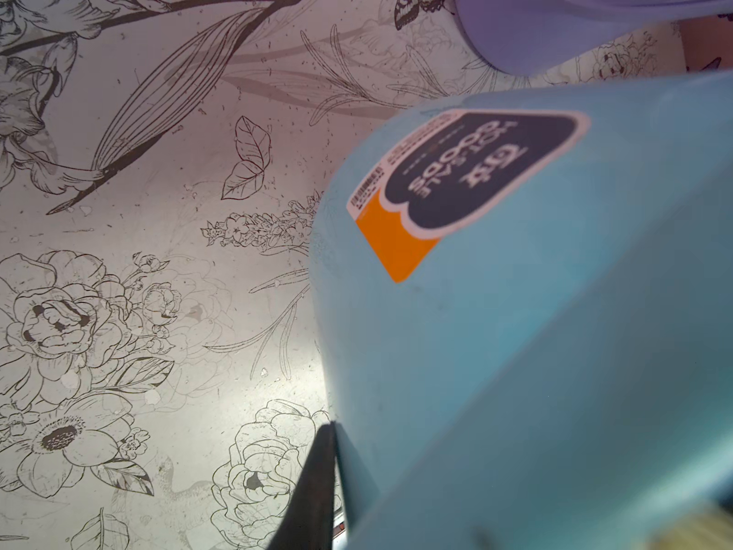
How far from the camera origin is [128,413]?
0.791 feet

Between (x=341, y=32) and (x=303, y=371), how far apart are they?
11.31 inches

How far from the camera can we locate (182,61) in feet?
0.759

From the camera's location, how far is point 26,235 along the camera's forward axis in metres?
0.209

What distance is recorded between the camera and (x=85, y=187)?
0.716 ft

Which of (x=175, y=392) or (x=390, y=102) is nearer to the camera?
(x=175, y=392)

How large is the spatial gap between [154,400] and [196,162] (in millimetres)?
185

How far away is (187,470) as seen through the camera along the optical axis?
0.260m

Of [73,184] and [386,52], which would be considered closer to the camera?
[73,184]

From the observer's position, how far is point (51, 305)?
21.8 cm

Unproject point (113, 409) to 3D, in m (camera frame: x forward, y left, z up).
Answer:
(0.238, 0.201, -0.100)

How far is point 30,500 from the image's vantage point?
22.5 cm

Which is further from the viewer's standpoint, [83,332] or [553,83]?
[553,83]

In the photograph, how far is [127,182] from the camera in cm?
22.7

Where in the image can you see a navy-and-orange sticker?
(461, 181)

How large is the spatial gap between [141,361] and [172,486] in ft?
0.348

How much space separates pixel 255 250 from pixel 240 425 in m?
0.145

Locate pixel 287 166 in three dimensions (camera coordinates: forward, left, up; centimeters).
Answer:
(26.4, 6.9, 8.8)
